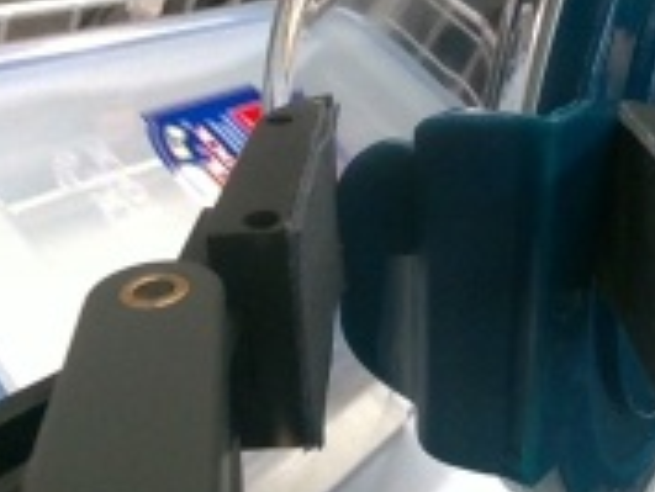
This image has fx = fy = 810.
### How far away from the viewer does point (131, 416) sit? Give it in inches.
2.5 in

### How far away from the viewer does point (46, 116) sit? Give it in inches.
8.3 in

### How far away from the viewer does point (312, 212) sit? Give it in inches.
3.6 in

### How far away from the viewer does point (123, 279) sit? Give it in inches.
3.2 in

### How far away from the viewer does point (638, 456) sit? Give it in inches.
6.4 in

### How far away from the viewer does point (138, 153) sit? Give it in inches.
8.5 in

